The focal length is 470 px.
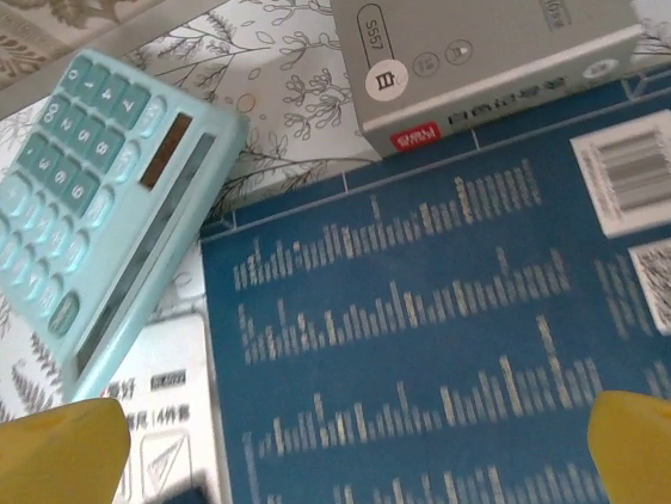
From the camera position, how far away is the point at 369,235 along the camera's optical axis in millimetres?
168

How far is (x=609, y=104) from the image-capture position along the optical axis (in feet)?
0.484

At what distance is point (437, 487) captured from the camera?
0.147m

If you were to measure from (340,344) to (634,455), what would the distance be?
0.099 meters

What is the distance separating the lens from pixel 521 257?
14.9 cm

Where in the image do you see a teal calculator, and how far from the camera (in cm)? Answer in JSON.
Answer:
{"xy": [98, 192], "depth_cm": 19.6}

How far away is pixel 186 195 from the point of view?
170 mm

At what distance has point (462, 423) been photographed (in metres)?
0.147

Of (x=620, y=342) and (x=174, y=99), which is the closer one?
(x=620, y=342)

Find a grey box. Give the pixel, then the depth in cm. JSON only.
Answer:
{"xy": [480, 37], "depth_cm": 14.1}

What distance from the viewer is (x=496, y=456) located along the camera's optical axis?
142mm

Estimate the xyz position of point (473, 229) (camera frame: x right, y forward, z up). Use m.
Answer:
(0.046, 0.155, 0.007)

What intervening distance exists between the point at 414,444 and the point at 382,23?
13.9 cm

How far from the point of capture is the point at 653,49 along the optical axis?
0.486 ft

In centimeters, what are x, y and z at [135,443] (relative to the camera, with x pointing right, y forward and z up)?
(-8.3, 19.7, -8.0)

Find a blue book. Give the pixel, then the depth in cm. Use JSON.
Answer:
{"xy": [444, 348], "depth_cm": 15.2}

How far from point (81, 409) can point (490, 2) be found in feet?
0.499

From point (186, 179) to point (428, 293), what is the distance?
9.6 cm

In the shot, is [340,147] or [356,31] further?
[340,147]

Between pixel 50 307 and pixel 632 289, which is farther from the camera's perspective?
pixel 50 307
